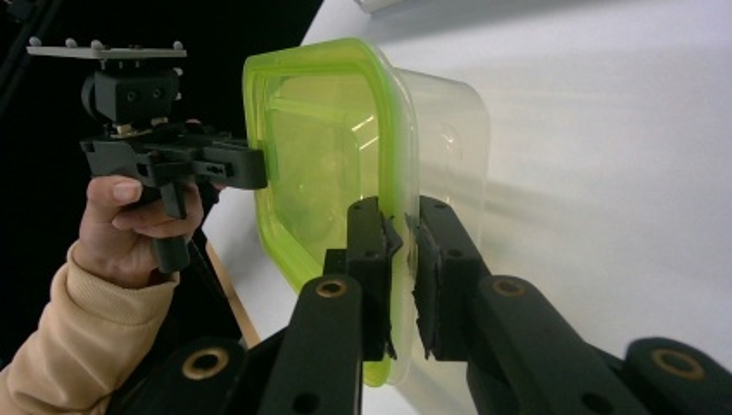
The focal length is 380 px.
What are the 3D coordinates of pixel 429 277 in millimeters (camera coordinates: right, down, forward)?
(14, 15, 80)

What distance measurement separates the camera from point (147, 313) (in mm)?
332

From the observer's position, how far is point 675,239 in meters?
0.12

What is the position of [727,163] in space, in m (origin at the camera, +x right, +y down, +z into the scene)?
(0.112, -0.014, 0.116)

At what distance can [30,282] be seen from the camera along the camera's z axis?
3.312ft

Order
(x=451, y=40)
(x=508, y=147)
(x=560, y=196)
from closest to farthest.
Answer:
(x=560, y=196)
(x=508, y=147)
(x=451, y=40)

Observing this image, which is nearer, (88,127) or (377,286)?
(377,286)

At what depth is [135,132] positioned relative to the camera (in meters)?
0.25

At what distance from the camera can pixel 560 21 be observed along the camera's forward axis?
18.6 centimetres

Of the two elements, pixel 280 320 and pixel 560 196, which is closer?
pixel 560 196

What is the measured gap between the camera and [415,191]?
0.10 metres

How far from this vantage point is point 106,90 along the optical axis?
23.5cm

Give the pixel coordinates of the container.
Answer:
(320, 147)

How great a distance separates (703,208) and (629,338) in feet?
0.15

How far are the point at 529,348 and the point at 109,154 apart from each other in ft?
0.86

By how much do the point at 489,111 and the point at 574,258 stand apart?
0.09 metres

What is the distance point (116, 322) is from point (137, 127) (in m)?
0.18

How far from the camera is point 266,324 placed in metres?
0.29
